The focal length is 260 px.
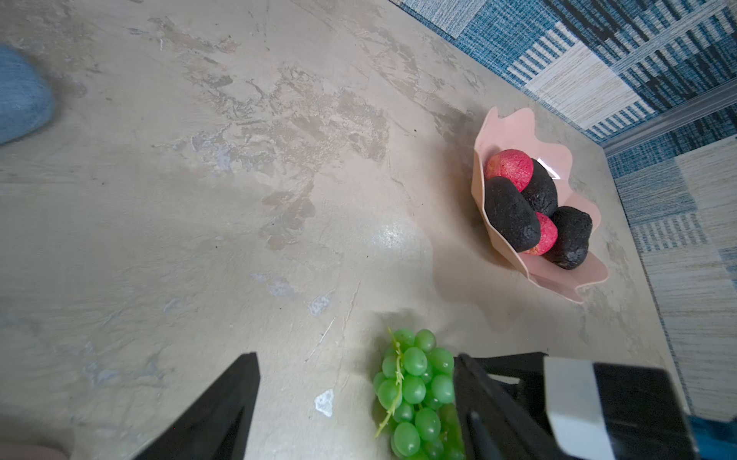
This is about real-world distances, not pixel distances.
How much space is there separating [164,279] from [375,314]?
0.17 meters

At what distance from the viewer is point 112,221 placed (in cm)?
17.9

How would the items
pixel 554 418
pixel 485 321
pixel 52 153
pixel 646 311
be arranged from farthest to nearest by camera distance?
1. pixel 646 311
2. pixel 485 321
3. pixel 52 153
4. pixel 554 418

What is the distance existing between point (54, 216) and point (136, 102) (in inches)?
3.87

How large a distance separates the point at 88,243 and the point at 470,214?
38.4 cm

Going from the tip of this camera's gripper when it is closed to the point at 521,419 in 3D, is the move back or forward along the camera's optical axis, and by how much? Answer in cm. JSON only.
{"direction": "back", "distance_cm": 3.0}

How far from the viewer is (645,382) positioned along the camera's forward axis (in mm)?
115

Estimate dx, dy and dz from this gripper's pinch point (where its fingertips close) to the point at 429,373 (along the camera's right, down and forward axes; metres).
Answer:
(0.059, 0.060, 0.107)

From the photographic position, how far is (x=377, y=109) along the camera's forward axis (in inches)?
13.16

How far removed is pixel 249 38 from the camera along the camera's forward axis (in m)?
0.28

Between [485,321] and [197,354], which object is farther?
[485,321]

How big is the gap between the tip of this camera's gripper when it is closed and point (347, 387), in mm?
145

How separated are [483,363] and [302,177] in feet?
0.75

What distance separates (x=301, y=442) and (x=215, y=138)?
239 millimetres

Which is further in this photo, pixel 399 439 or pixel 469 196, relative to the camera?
pixel 469 196

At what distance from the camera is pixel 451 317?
0.29 metres

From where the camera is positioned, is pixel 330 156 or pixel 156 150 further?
pixel 330 156

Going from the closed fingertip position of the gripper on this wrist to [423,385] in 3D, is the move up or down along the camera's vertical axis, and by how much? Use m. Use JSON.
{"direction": "down", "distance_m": 0.064}

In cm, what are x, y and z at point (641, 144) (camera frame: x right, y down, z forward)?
(75.2, -19.1, 67.6)

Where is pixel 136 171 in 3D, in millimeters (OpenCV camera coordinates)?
(-164, -36, 194)

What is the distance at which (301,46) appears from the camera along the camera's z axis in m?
0.31

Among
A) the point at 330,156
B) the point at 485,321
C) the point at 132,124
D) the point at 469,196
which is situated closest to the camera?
the point at 132,124

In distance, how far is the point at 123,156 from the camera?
7.60 inches

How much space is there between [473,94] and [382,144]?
257 millimetres

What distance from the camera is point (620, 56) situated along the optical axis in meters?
0.52

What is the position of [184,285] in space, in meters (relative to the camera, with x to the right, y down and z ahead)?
(-0.123, 0.043, 0.186)

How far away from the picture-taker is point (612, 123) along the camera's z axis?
66.2 centimetres
